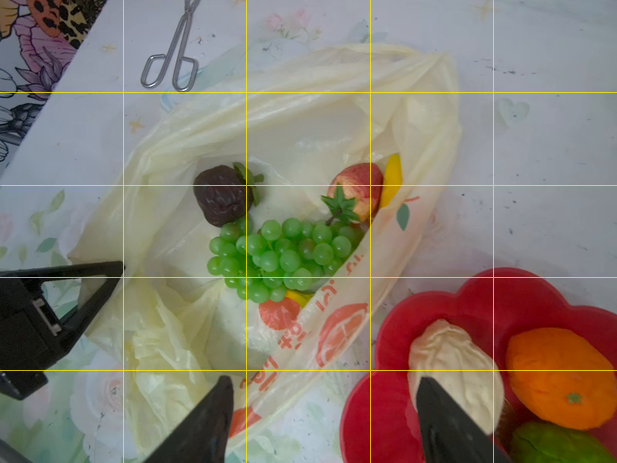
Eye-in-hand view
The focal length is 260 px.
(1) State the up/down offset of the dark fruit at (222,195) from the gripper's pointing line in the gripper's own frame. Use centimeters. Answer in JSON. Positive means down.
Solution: {"down_cm": -1.3}
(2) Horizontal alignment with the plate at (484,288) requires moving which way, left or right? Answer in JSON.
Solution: {"result": "right"}
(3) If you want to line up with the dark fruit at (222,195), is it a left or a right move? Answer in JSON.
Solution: {"result": "left"}
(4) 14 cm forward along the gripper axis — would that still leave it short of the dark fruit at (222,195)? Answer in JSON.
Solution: {"result": true}
